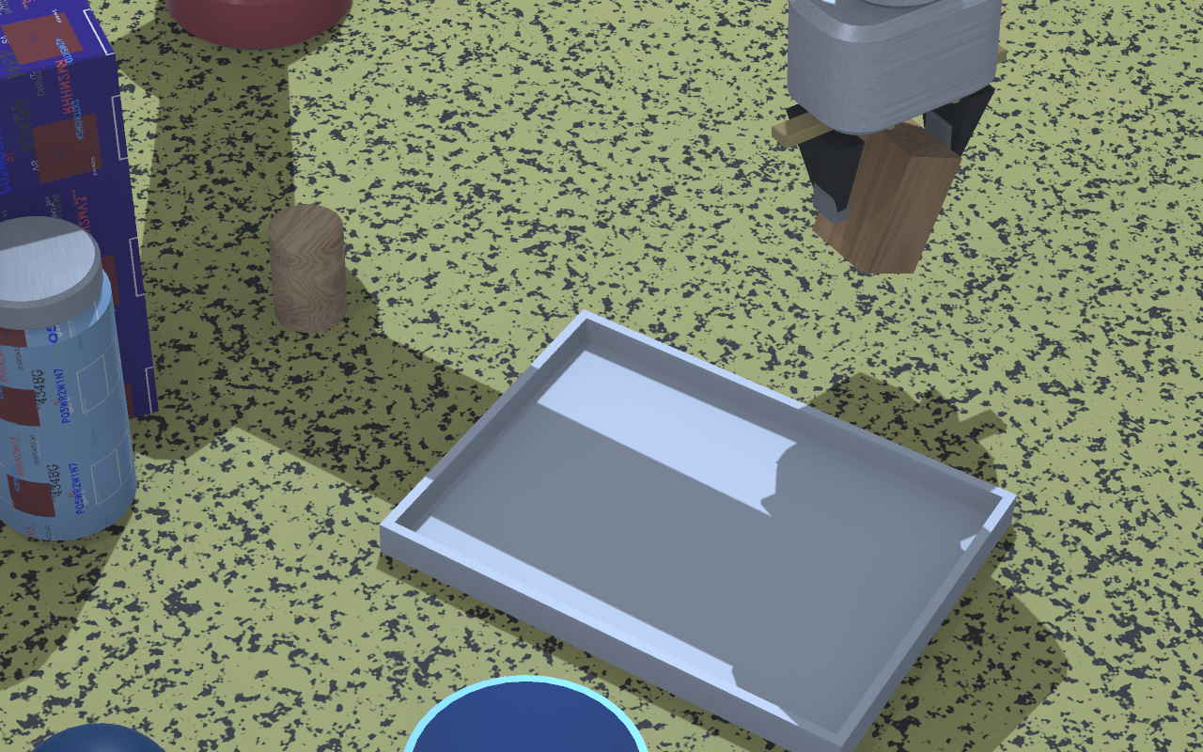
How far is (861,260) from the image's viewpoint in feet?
3.658

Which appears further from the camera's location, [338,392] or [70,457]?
[338,392]

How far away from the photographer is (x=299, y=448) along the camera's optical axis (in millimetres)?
1130

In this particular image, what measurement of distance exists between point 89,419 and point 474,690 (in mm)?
216

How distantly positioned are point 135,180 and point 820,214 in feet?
1.151

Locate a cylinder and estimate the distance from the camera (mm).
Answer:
(307,268), 1159 mm

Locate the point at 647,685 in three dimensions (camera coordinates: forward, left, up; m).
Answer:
(1.037, -0.018, -0.125)

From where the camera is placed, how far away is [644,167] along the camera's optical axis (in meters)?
1.282

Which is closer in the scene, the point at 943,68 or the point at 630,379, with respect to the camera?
the point at 943,68

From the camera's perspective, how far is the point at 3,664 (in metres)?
1.035

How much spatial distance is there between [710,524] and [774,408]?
72 mm

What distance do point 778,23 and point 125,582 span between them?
0.506 m

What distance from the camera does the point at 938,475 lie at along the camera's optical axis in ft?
3.644

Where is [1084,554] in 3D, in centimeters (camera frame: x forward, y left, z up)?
(109.8, -20.6, -7.6)

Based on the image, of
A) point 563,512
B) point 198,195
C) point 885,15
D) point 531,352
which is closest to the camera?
point 885,15

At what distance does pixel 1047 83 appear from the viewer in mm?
1344

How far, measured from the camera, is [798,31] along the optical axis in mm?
1050

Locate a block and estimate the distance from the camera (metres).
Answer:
(893, 200), 1.099 metres

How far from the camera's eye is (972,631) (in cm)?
106.4
